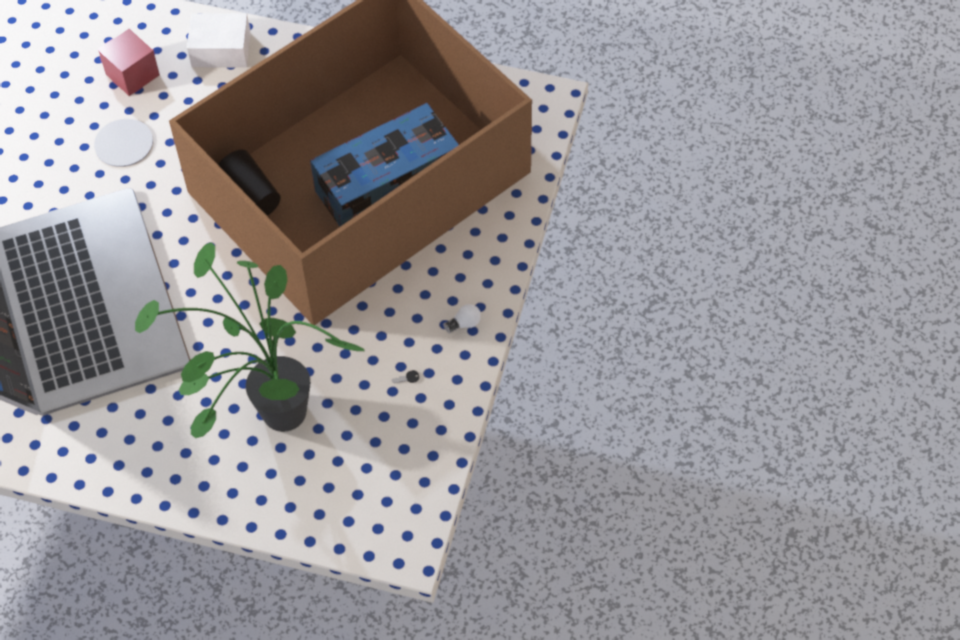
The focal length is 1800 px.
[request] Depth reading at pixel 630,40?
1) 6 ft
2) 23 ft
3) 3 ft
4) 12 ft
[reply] 4
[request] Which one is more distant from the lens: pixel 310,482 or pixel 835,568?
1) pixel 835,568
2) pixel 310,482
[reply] 1
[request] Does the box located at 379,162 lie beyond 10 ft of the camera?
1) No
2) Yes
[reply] 1
